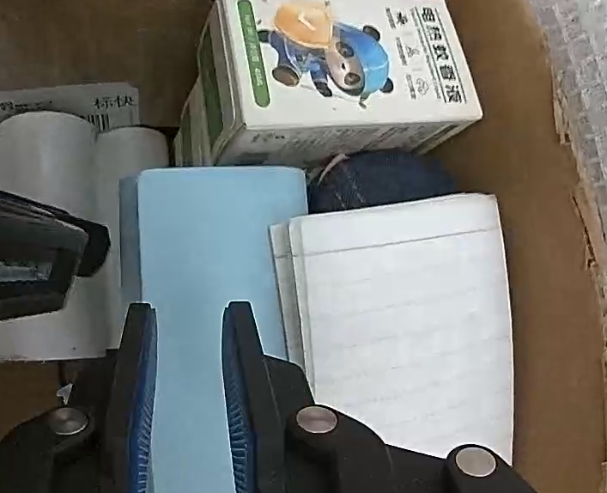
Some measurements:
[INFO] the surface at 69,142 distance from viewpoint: 19 centimetres
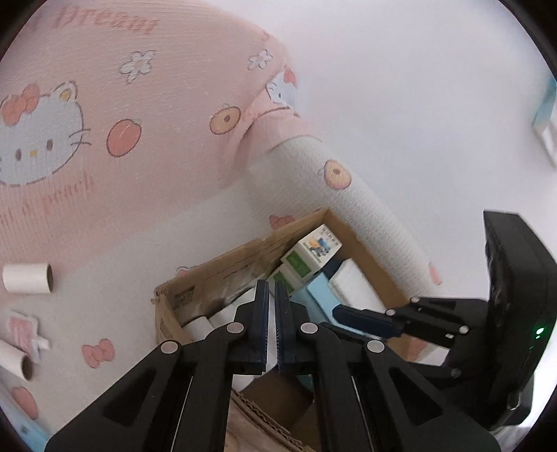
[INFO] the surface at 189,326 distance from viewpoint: 21 centimetres
